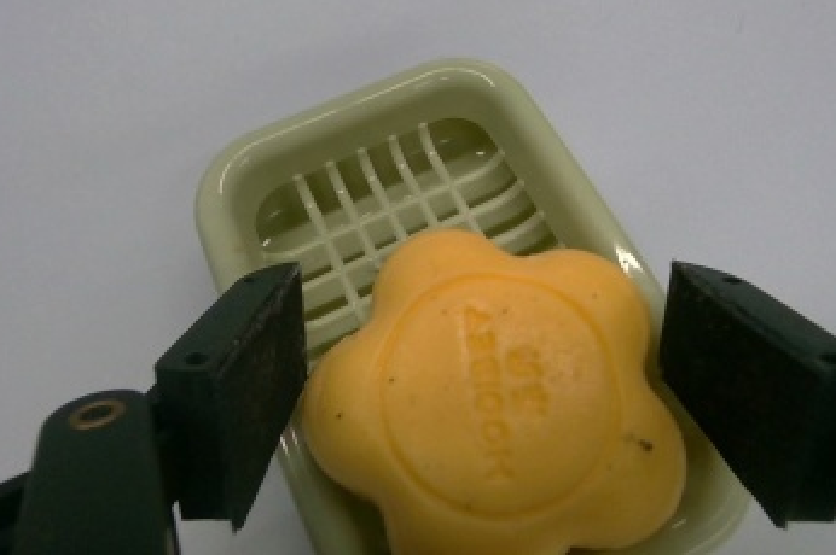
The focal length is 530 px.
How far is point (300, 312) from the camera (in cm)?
9.1
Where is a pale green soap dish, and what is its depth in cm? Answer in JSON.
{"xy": [433, 150], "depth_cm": 14.1}
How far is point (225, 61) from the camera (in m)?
0.172
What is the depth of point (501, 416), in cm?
8.5
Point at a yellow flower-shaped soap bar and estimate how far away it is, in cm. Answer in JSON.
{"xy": [489, 423], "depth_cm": 8.5}
